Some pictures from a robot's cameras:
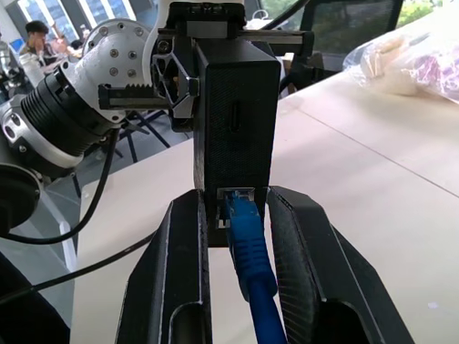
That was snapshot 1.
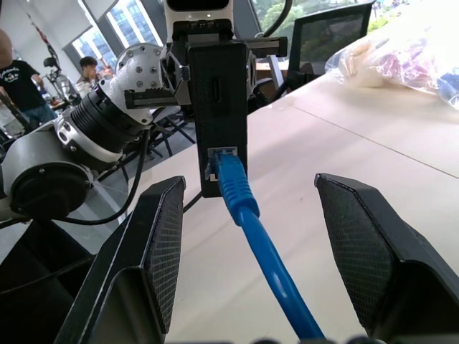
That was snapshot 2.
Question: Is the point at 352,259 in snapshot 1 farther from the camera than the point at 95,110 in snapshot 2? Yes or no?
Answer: No.

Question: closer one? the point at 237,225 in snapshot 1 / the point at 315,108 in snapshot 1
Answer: point at 237,225 in snapshot 1

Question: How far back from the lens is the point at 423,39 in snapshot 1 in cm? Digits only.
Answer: 53.5

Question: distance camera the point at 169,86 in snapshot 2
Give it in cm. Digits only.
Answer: 15.4

